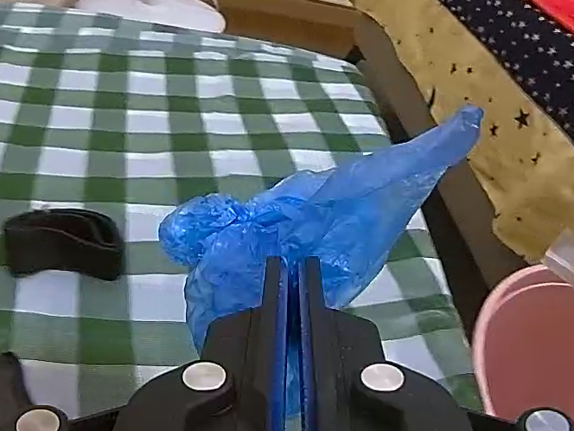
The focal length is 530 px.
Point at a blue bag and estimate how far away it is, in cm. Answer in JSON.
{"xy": [344, 216], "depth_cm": 13.0}
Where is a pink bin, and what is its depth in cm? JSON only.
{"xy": [545, 345], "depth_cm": 38.9}
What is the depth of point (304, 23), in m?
1.571
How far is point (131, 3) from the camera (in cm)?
129.3
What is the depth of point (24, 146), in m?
0.337
